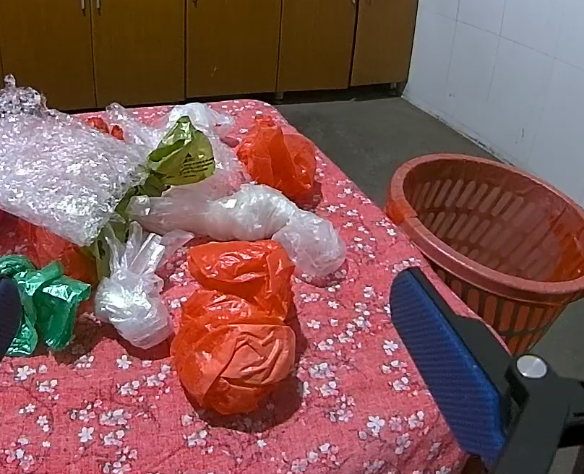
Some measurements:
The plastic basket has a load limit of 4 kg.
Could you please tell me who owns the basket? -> Sorry, the photo can't show that.
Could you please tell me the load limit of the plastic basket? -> The plastic basket's load limit is 4 kg.
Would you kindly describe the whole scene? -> A collection of crumpled plastic bags and some bubble wrap lies on a surface covered with a floral cloth. A slatted plastic basket stands to the right, and there are cabinets along the back. Parts of a gripper show at the edges of the view.
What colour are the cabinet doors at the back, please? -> The cabinet doors are brown.
Say whether the green bag near (38,303) sits closer to the lens than the olive bag near (183,159) does. True or false? -> true
Based on this photo, what's the distance between the red flowered cloth near (92,459) and the olive bag near (183,159)? Use centimetres. Roughly is fine. -> 24
